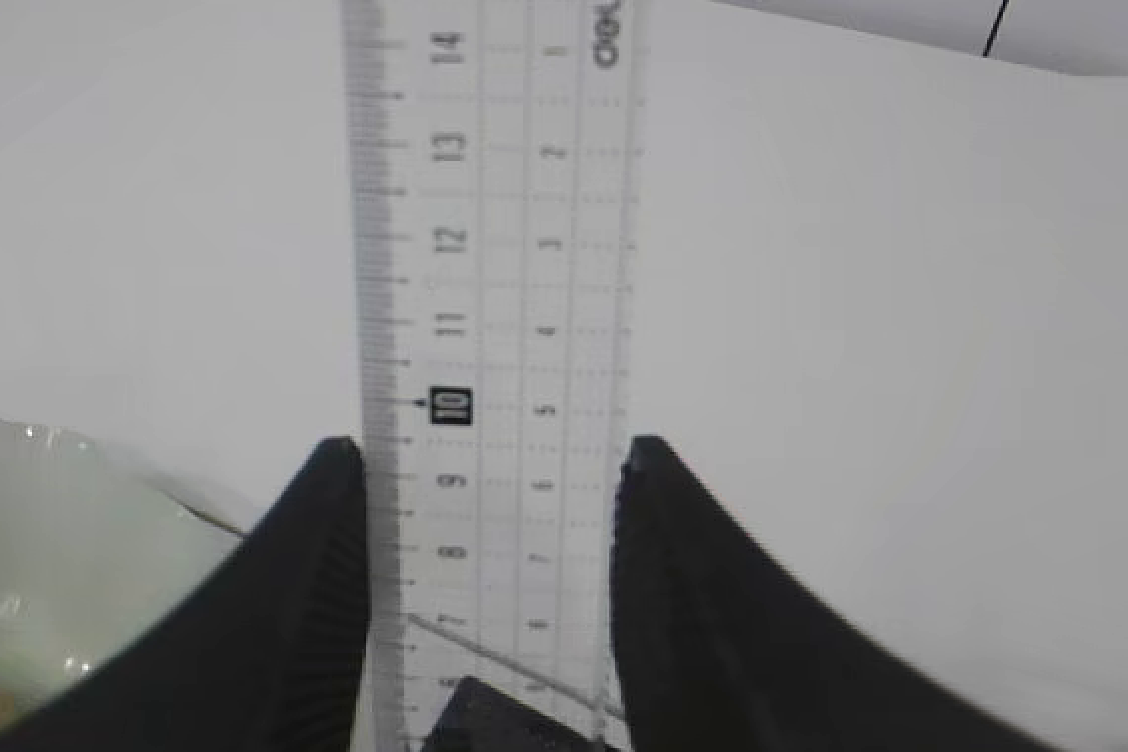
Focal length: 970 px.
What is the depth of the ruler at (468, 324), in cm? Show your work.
Real size ≈ 3.0 cm
Edge pixels: (359, 327), (627, 321)
Size in pixels = √((627 - 359)² + (327 - 321)²) = 268 px
Depth = focal length · real size / size in pixels = 970 · 3.0 / 268 = 10.9 cm
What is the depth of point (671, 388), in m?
0.442
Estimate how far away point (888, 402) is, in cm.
43.6
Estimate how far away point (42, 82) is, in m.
0.659
